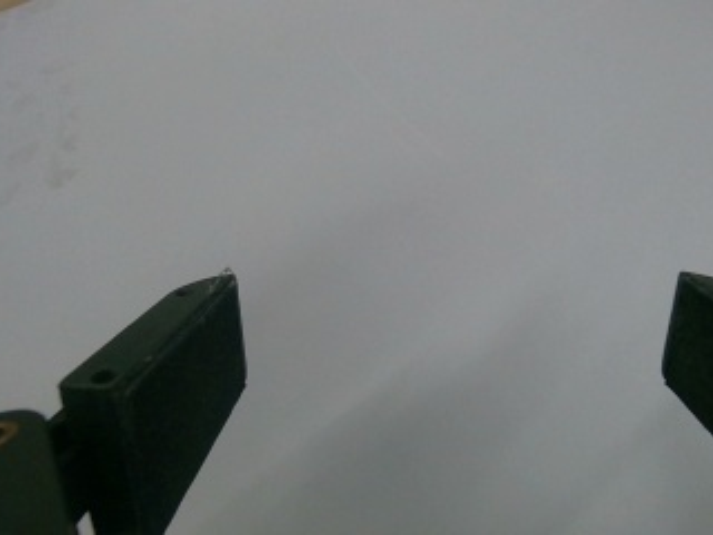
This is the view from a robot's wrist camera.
Operator: Distance from the spot at pixel (629, 449) to the spot at pixel (170, 467) (inches)?
Robot: 4 inches
Operator: Using depth, how far is the spot at pixel (92, 221) from the spot at pixel (313, 43) (inches)?
Robot: 5 inches
Operator: how far away is the spot at pixel (428, 137) from the camera in this shot
Measure in inches.
Robot: 8 inches
Operator: Tell me the distance from the viewpoint to the spot at pixel (59, 186). Measure in inches.
Robot: 9 inches
Operator: Which has the larger depth value, the spot at pixel (313, 43) or the spot at pixel (629, 449)?
Robot: the spot at pixel (313, 43)
